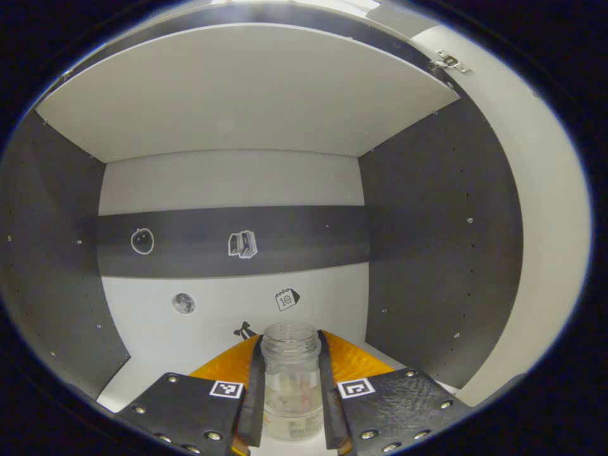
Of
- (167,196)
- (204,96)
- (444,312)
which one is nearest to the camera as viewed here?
(204,96)

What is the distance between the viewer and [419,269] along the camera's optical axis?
0.837 feet

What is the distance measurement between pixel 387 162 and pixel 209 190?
0.29 metres

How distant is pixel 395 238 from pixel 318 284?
0.16 m

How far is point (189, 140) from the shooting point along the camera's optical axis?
0.23 m

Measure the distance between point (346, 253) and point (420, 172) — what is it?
200 millimetres

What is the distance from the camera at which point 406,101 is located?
0.17 meters

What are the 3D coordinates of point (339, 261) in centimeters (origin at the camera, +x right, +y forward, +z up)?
(6.4, 35.3, -6.7)

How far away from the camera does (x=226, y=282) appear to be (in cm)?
30.3

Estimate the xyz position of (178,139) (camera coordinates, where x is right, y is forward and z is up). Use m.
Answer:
(-0.175, 0.222, 0.147)

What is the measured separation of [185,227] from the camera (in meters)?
0.29

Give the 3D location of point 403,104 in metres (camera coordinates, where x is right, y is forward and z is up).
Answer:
(0.122, 0.176, 0.165)

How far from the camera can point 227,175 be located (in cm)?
30.7

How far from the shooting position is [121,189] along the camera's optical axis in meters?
0.25

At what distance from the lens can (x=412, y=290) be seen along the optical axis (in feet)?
0.87

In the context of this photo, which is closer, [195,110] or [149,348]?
[195,110]

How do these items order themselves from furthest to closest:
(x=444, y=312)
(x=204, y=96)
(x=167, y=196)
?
(x=167, y=196), (x=444, y=312), (x=204, y=96)

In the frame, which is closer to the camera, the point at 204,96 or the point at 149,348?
the point at 204,96

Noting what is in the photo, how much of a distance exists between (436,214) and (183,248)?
37.7 cm

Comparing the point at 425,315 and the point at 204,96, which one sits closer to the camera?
the point at 204,96

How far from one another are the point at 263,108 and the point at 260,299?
1.053 feet

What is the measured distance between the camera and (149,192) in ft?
0.88

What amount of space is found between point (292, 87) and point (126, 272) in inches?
15.88
